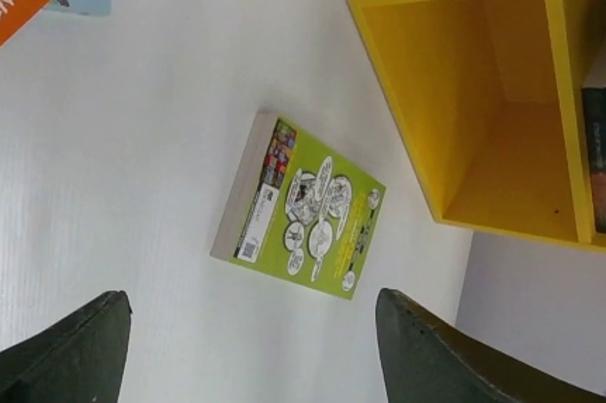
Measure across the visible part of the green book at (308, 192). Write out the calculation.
True span: about 12.9 cm
Opposite edges: (281, 277), (324, 145)
Apparent span = sqrt((324 - 281)^2 + (277 - 145)^2) = 139 px
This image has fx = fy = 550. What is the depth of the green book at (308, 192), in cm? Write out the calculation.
Distance from the camera = focal length * true span / apparent span = 550 * 12.9 / 139 = 51.0 cm
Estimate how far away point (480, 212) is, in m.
0.708
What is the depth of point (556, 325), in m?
0.799
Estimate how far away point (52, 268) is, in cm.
36.7
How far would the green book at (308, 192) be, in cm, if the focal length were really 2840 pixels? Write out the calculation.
Distance from the camera = focal length * true span / apparent span = 2840 * 12.9 / 139 = 263.6 cm
